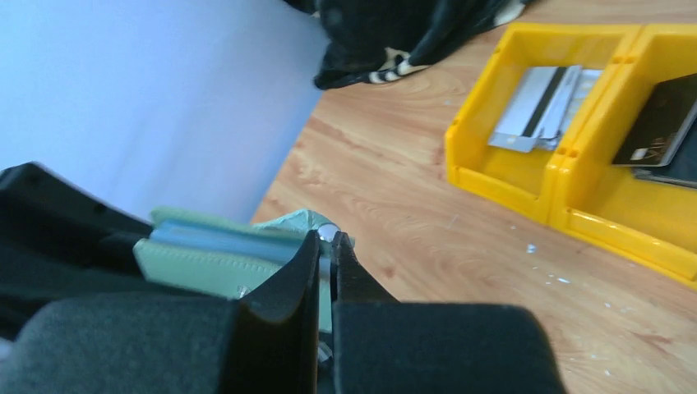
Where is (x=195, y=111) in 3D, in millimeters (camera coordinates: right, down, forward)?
(-256, -143, 601)

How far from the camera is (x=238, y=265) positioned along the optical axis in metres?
0.164

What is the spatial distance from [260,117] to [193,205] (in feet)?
0.677

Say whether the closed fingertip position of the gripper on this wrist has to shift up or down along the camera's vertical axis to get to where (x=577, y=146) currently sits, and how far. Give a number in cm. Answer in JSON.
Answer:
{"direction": "up", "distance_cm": 5.9}

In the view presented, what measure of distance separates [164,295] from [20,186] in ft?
0.289

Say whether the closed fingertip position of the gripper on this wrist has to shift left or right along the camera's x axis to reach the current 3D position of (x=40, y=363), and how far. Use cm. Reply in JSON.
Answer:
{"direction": "left", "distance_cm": 2.0}

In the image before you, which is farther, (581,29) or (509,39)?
(509,39)

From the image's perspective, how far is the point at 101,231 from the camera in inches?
7.45

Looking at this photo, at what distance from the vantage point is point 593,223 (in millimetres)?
294

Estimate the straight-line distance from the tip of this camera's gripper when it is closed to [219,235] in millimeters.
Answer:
60

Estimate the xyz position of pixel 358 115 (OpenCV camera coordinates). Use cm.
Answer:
(2.3, -13.6, 60.6)

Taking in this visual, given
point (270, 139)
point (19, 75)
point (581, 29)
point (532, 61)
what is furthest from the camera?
point (270, 139)

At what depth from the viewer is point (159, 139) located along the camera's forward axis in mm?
584

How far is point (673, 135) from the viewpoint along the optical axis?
0.283 metres

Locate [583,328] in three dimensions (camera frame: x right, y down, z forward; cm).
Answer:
(21.0, 11.8, 30.8)

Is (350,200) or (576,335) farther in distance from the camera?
(350,200)

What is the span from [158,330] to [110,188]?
648 millimetres

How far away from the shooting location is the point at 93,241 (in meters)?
0.193

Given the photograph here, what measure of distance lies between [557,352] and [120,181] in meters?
0.636

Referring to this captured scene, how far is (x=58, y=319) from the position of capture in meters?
0.033

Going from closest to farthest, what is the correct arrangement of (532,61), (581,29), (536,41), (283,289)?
(283,289) → (581,29) → (536,41) → (532,61)

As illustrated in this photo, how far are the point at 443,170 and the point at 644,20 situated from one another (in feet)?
0.830

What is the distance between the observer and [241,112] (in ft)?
2.117

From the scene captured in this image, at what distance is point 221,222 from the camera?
6.87 inches

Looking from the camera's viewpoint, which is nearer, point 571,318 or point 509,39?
point 571,318

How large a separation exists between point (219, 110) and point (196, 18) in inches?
5.80

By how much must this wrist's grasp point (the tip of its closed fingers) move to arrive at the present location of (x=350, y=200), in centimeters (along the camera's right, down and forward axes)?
(1.4, -1.1, 39.9)
